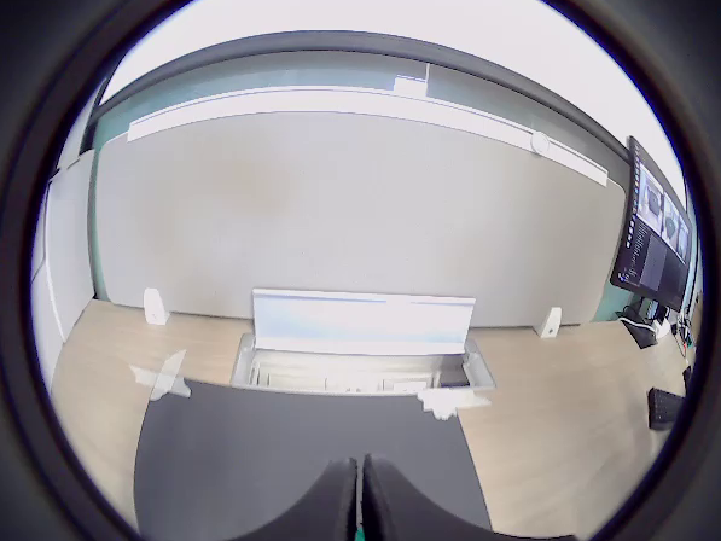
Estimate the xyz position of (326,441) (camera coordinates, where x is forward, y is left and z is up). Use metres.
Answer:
(0.323, 0.038, -0.181)

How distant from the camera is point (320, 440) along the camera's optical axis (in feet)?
1.057

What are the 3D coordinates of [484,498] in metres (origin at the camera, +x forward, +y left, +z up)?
(0.247, -0.128, -0.236)

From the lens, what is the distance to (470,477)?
0.279 m

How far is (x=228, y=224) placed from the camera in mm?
405

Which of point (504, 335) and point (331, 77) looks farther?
point (504, 335)

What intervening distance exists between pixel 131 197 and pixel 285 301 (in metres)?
0.307

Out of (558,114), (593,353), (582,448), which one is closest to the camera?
(582,448)

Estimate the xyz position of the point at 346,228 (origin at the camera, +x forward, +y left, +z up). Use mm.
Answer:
(421, 18, 51)

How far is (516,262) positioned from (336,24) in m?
0.431

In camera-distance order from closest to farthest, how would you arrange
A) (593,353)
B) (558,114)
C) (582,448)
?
(582,448), (558,114), (593,353)

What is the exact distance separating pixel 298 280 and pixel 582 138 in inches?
21.57

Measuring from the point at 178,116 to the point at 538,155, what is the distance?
0.491 metres

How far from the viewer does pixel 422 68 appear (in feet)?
1.234

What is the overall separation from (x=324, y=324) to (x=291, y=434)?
0.596 feet

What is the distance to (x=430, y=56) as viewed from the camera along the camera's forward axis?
1.134ft

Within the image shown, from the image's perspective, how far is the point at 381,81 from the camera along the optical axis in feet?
1.269

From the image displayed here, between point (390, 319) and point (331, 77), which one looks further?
point (390, 319)

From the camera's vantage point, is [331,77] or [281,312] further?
[281,312]

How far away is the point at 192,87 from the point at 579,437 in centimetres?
77.6

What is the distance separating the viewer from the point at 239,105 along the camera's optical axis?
13.03 inches

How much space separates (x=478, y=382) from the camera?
43.2 centimetres

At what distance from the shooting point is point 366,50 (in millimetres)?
350
